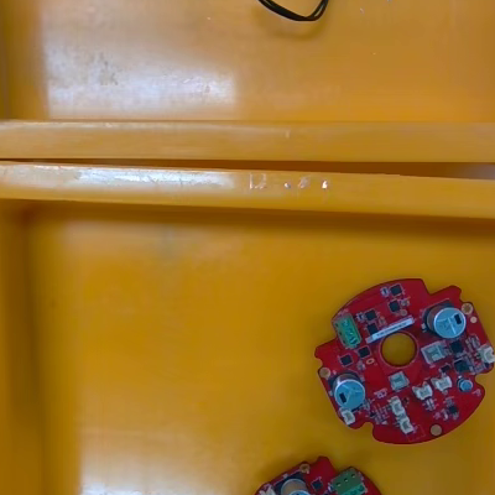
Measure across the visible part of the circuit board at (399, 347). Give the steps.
True size: about 9.0 cm
Opposite edges: (373, 287), (438, 436)
Size in the image = sqrt((438 - 373)^2 + (436 - 287)^2) = 163 px
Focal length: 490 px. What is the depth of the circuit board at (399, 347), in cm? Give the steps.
Depth = focal length * true size / size in the image = 490 * 9.0 / 163 = 27.1 cm
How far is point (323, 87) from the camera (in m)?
0.246
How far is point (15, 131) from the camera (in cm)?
19.5
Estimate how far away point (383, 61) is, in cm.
24.2
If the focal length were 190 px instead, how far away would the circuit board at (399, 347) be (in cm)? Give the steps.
Depth = focal length * true size / size in the image = 190 * 9.0 / 163 = 10.5 cm
